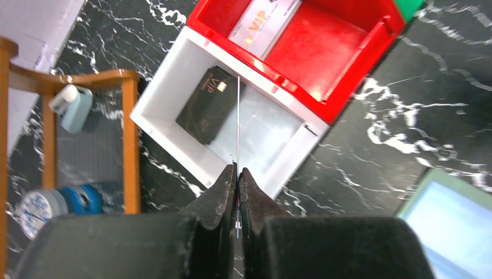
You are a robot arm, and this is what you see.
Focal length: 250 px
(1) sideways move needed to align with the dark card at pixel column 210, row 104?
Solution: 1.5 in to the left to line up with the dark card at pixel column 210, row 104.
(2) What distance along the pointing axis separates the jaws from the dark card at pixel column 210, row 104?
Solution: 6.5 in in the pointing direction.
